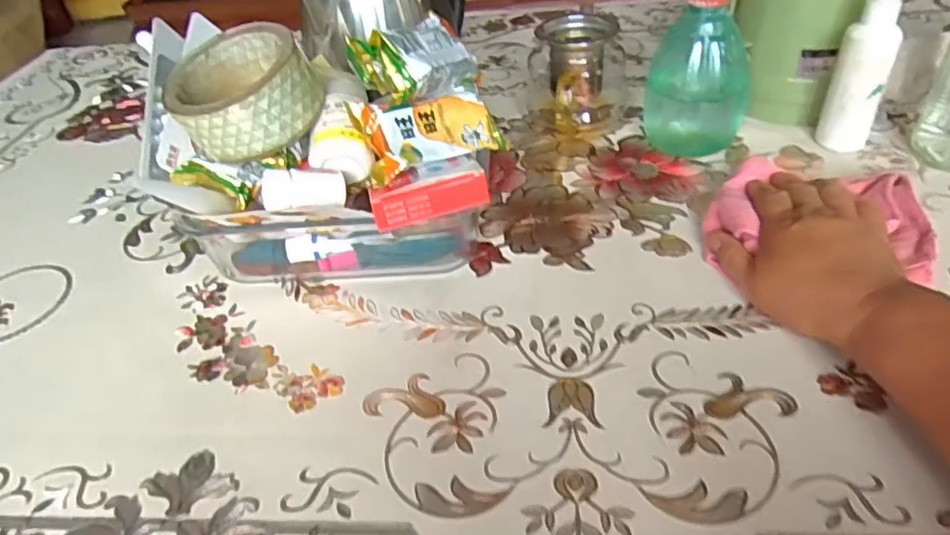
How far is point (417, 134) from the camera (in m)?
0.39
